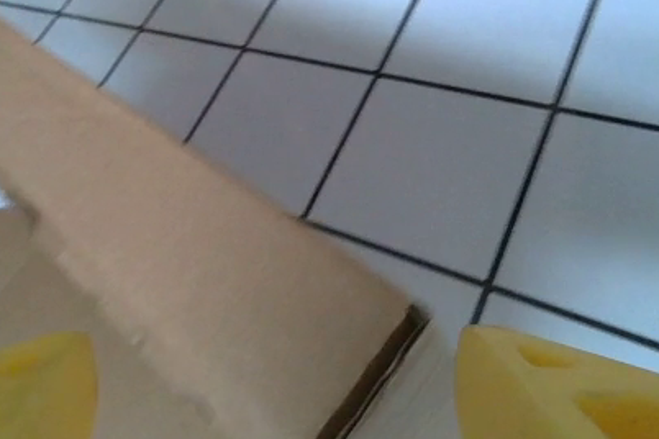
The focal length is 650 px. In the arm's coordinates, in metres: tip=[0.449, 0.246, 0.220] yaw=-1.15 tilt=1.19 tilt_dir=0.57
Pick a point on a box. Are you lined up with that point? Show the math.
Box: at (272, 375)
Spot straight below the gripper: below the picture
Offset right in the picture ≈ -0.021 m
Offset up in the picture ≈ 0.018 m
Picture right, in the arm's axes = (cos(yaw), sin(yaw)) = (cos(-1.15), sin(-1.15)) = (0.408, -0.913)
Picture up, in the arm's axes = (-sin(yaw), cos(yaw)) = (0.913, 0.408)
Move = offset right * picture right + offset up * picture up = -0.021 * (0.408, -0.913) + 0.018 * (0.913, 0.408) = (0.008, 0.027) m
Target = tip + move = (0.449, 0.246) + (0.008, 0.027) = (0.457, 0.273) m
Length of the move = sqrt(0.008^2 + 0.027^2) = 0.028 m
Lined up (within 0.02 m)? 0.028 >= 0.02, so no
